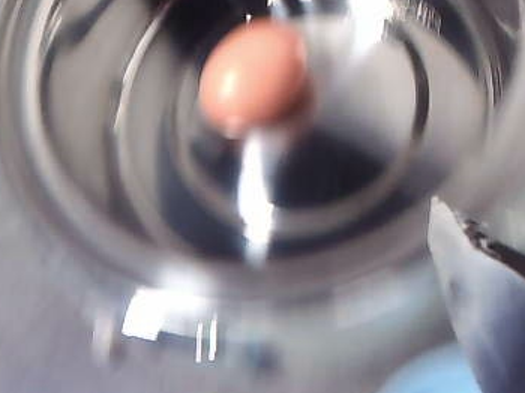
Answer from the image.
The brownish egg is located 181 mm from the end effector's fingertips.
